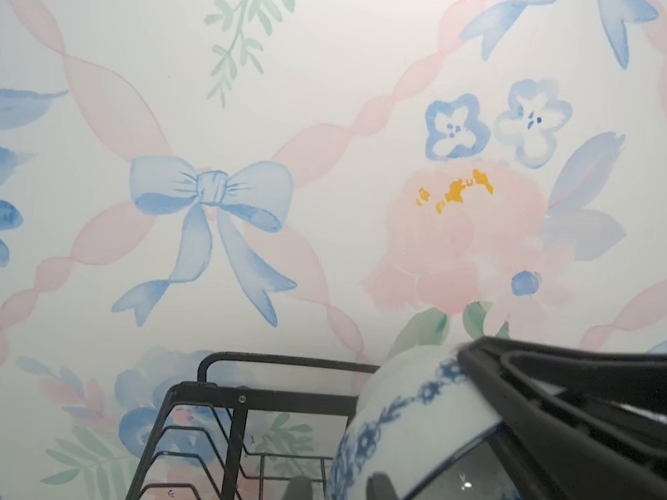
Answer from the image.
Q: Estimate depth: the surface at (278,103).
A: The camera is 15.1 inches from the surface at (278,103).
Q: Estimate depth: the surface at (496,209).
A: The camera is 16.8 inches from the surface at (496,209).
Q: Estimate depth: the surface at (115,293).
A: The camera is 16.7 inches from the surface at (115,293).
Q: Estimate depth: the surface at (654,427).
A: The camera is 4.3 inches from the surface at (654,427).
